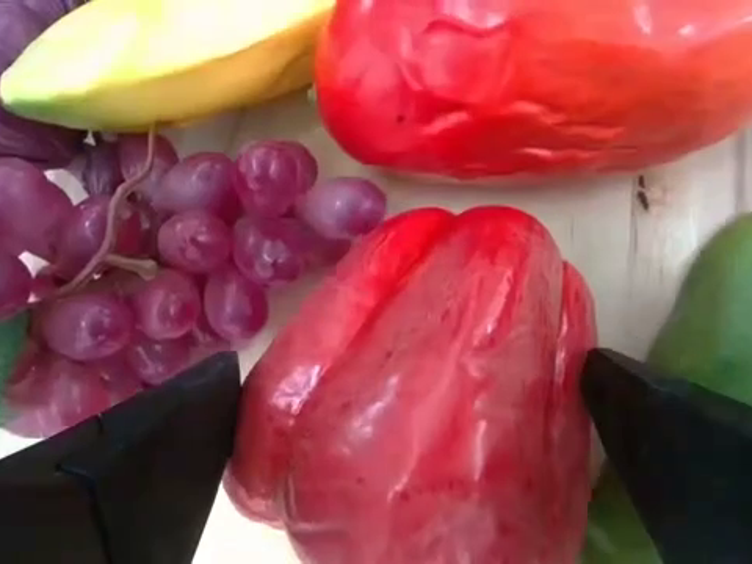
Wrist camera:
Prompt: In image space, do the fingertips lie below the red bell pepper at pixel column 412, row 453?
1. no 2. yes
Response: 1. no

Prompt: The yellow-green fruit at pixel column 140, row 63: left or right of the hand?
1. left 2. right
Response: 1. left

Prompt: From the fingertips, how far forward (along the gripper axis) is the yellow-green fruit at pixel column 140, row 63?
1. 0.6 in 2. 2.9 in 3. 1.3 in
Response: 3. 1.3 in

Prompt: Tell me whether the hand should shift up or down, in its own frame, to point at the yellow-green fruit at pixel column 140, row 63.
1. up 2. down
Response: 1. up

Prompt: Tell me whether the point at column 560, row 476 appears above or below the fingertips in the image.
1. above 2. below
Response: 2. below

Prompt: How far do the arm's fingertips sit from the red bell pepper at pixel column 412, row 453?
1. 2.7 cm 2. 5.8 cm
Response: 1. 2.7 cm

